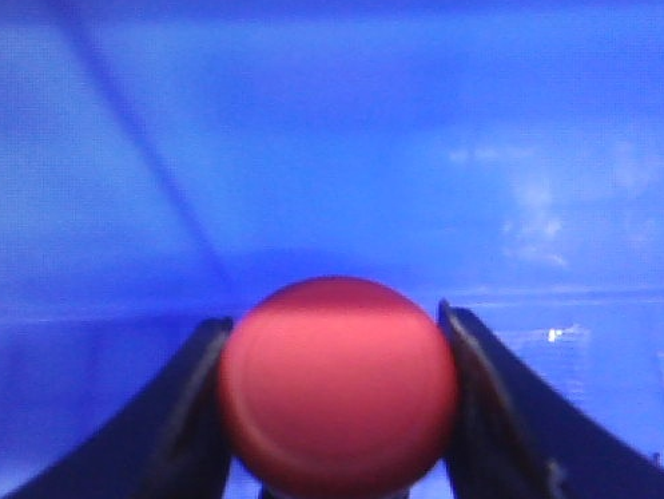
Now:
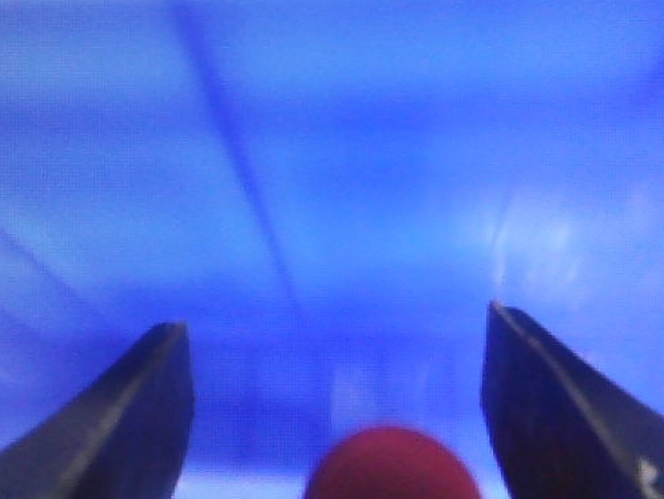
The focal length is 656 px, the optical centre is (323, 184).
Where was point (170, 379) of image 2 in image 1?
on the gripper
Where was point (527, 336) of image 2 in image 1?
on the gripper
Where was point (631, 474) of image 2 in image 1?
on the gripper
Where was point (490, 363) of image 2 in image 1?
on the gripper
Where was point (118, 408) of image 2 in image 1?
on the gripper
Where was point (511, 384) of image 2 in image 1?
on the gripper
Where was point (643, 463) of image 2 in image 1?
on the gripper
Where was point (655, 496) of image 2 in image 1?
on the gripper
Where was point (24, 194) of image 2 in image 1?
out of view
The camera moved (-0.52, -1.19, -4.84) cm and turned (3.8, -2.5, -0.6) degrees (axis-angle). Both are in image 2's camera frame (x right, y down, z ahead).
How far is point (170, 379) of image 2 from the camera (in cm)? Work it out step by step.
Same point in image 1: it moves with the camera, so can't triangulate
Depth by eye: about 10.2 cm
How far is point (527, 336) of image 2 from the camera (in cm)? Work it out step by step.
Same point in image 1: it moves with the camera, so can't triangulate
Depth by eye: about 10.0 cm
